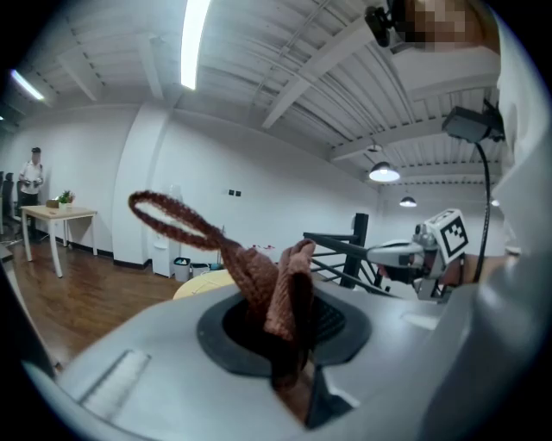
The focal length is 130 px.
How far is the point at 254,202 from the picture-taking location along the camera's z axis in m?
2.283

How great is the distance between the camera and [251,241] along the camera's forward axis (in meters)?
2.285

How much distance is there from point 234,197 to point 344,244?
5.927 feet

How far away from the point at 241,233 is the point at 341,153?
2.831 meters

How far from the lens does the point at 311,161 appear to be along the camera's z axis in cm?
280.1

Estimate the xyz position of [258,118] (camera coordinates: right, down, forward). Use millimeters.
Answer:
(-347, -1812, 2081)

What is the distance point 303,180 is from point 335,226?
1602 mm

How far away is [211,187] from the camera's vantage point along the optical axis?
1928 mm

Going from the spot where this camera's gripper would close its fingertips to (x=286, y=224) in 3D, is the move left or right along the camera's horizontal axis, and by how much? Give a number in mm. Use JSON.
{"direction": "right", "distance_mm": 188}

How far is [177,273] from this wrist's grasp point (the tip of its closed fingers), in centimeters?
199.1

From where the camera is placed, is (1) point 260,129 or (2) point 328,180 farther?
(2) point 328,180

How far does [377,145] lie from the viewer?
163.9 cm

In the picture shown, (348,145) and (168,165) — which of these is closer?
(168,165)

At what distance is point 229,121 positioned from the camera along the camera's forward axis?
6.138ft

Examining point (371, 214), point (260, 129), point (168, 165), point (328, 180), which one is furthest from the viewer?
point (371, 214)

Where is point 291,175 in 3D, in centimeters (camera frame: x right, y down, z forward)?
(28.7, -82.7, 258.7)

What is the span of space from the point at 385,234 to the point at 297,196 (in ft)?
15.272

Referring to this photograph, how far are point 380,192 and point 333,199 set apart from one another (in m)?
3.472

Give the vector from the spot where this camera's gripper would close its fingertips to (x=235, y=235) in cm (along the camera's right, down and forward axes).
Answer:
(-72.6, 28.9, 204.3)

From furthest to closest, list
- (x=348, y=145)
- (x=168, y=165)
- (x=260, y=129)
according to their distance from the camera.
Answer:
(x=348, y=145)
(x=260, y=129)
(x=168, y=165)

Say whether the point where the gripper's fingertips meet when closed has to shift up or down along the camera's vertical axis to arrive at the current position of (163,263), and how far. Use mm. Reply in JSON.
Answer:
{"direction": "down", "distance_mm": 605}

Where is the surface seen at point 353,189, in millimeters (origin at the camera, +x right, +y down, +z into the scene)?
(2369, -802, 3683)

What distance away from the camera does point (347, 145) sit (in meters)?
2.590

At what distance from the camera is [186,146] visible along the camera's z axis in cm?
164.7

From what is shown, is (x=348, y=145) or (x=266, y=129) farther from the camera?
(x=348, y=145)

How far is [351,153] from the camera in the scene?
252.0cm

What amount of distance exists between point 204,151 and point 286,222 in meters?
1.953
